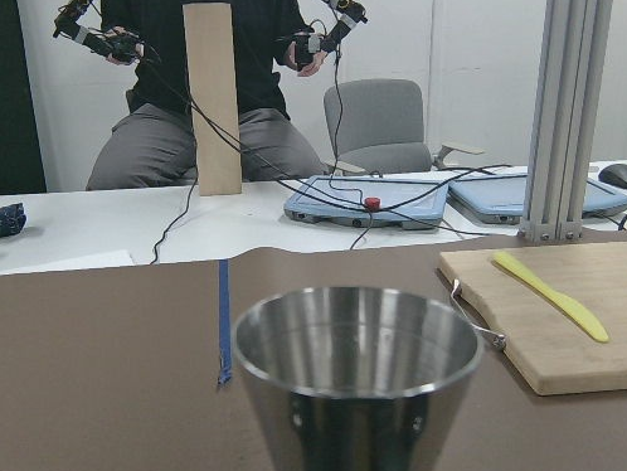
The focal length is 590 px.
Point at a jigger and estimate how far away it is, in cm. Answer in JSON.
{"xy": [341, 455], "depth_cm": 17.5}
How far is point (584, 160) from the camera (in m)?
0.673
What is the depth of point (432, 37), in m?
2.547
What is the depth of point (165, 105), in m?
1.620
